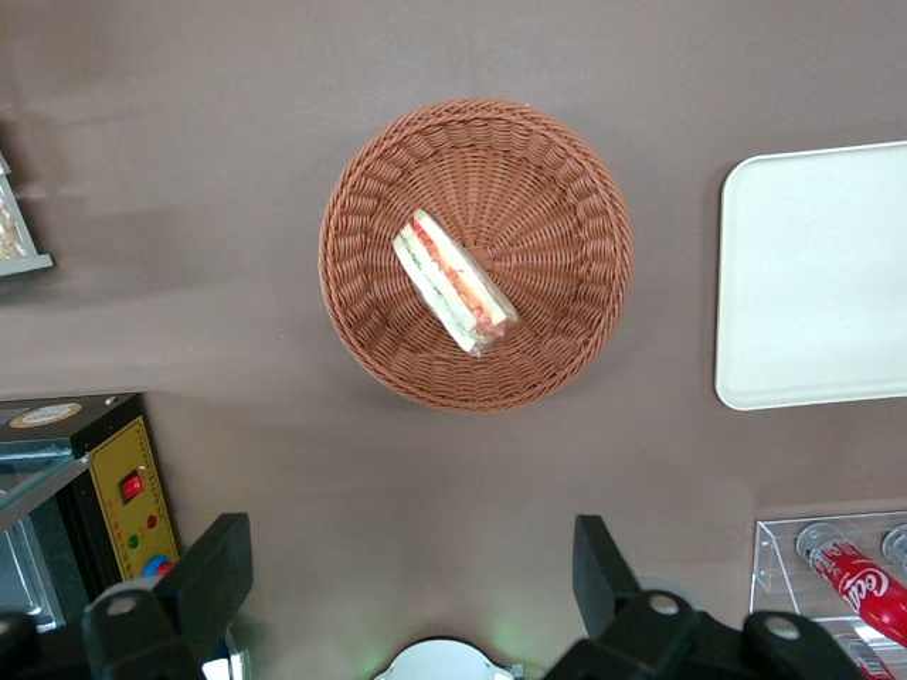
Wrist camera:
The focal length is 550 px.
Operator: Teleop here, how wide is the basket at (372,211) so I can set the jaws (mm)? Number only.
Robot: 290
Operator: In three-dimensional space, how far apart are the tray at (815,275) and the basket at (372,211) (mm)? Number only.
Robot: 459
